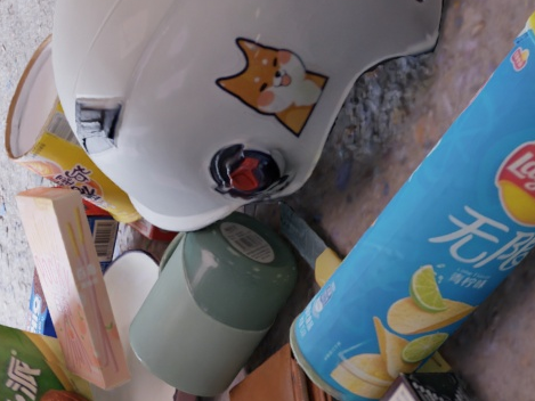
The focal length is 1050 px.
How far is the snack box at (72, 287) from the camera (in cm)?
82.9
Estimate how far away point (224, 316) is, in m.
0.677
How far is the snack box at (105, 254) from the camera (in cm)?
95.3
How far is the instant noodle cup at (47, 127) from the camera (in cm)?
83.1
